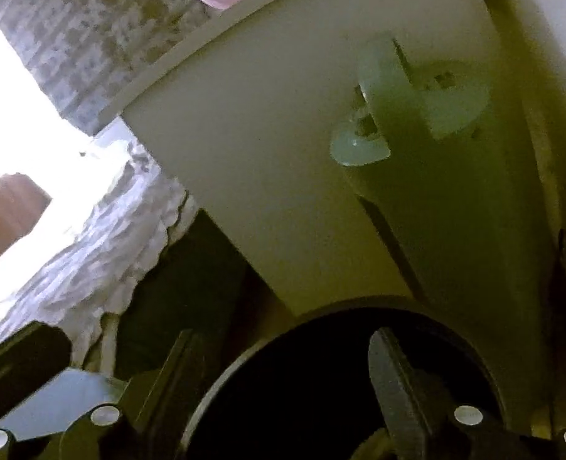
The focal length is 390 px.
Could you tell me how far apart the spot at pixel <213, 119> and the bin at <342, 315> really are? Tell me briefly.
Straight line: 0.386 metres.
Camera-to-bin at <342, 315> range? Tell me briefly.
Depth: 0.328 metres.
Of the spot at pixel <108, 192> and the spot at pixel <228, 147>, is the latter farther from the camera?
No.
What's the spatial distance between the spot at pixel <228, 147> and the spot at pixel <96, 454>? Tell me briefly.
Approximately 0.579 metres.
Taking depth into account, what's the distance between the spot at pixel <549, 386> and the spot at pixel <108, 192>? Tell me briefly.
I get 1.830 metres.
